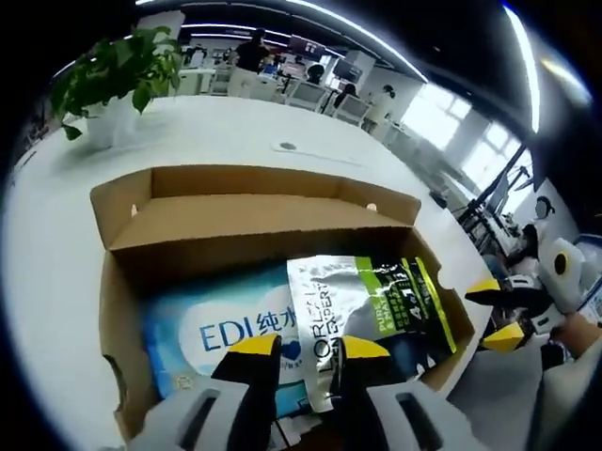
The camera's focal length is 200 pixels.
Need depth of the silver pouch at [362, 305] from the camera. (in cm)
14.5 cm

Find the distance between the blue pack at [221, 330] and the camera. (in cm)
11.6 cm

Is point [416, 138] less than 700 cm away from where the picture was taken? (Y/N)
Y

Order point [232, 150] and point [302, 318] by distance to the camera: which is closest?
point [302, 318]

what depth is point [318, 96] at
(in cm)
201.5 cm

